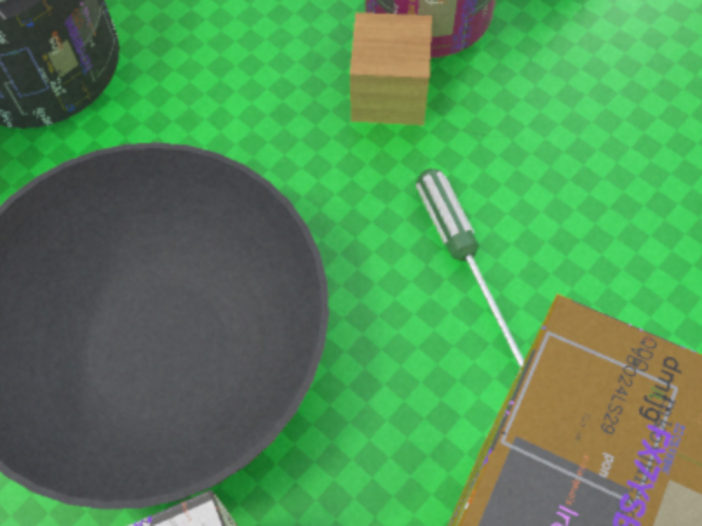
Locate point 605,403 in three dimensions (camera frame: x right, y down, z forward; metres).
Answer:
(0.062, 0.034, 0.229)

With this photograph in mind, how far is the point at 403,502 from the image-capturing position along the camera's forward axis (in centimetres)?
38.8

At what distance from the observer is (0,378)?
386 millimetres

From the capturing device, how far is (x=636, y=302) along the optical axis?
1.395 feet

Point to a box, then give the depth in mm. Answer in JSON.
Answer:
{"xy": [610, 507], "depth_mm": 219}

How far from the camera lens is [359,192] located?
45.0cm

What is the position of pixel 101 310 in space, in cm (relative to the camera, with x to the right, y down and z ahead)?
(-11.5, 2.2, 42.1)

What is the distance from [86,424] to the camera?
0.396 m

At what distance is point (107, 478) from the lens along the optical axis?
1.219ft

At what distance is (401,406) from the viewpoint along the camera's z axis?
0.405m

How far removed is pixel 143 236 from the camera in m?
0.427

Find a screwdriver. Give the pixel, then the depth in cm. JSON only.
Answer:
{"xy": [457, 236], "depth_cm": 42.4}
